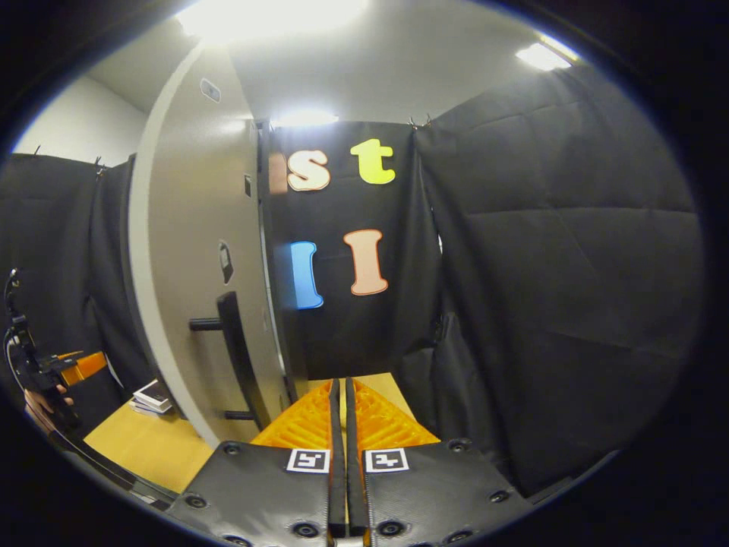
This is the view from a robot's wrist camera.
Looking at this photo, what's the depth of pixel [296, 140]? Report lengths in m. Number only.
0.870

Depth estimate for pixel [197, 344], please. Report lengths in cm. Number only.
12.4

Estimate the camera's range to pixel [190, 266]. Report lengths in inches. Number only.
5.1

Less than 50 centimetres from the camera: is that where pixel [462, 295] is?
nope

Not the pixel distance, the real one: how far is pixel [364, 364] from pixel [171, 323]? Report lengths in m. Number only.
1.016

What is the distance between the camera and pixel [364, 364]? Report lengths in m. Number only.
1.012

